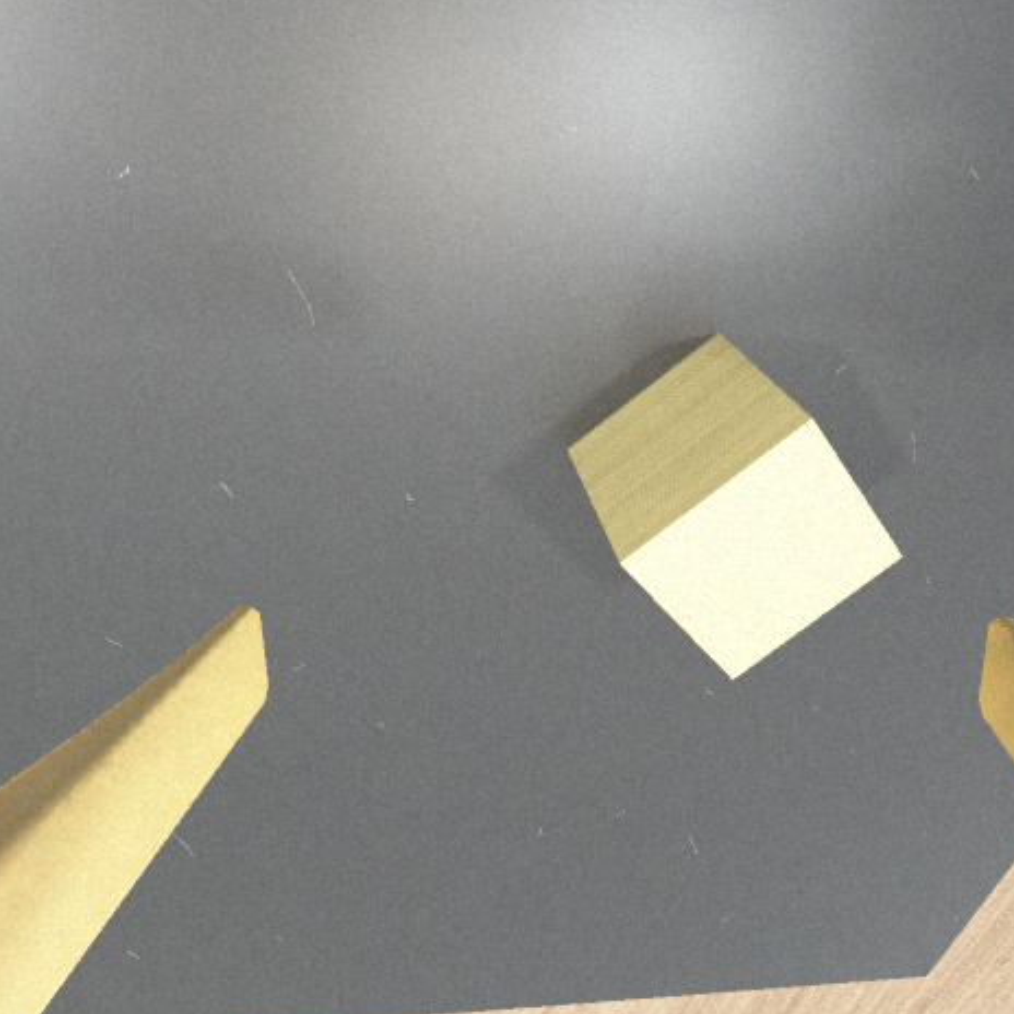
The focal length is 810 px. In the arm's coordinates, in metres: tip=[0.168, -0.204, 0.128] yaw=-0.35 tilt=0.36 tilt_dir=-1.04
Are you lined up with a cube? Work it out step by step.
Cube: at (730, 505)
Where the gripper would land: (474, 292)
Gap right in the picture: about 0.054 m
Gap up in the picture: about -0.042 m
Picture right, in the arm's axes = (cos(yaw), sin(yaw)) = (cos(-0.35), sin(-0.35)) = (0.939, -0.343)
Picture up, in the arm's axes = (-sin(yaw), cos(yaw)) = (0.343, 0.939)
Move = gap right * picture right + gap up * picture up = 0.054 * (0.939, -0.343) + (-0.042) * (0.343, 0.939) = (0.036, -0.058) m
Goal = tip + move = (0.168, -0.204) + (0.036, -0.058) = (0.204, -0.262) m
Distance to move = sqrt(0.036^2 + (-0.058)^2) = 0.068 m
Lined up (within 0.02 m)? 0.068 >= 0.02, so no
